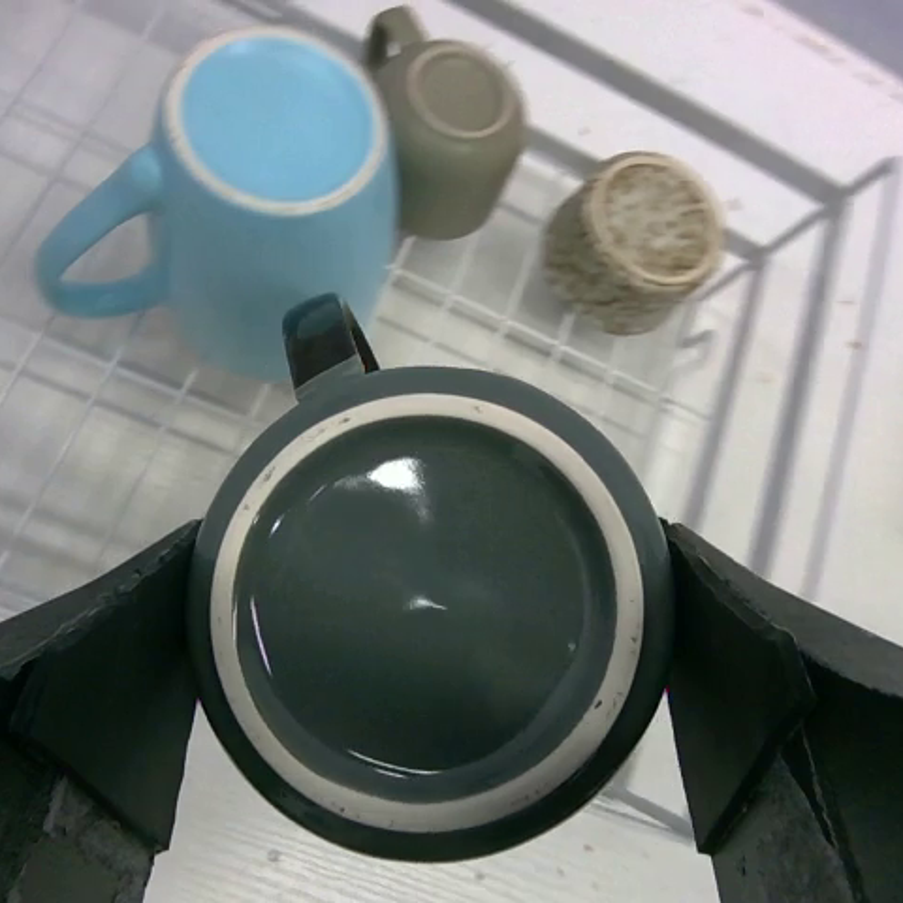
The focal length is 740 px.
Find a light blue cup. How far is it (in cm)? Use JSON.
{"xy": [260, 179], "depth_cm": 18.8}
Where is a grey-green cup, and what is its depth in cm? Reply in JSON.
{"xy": [456, 111], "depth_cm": 26.8}
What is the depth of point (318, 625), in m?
0.120
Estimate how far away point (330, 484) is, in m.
0.123
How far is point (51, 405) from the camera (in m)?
0.300
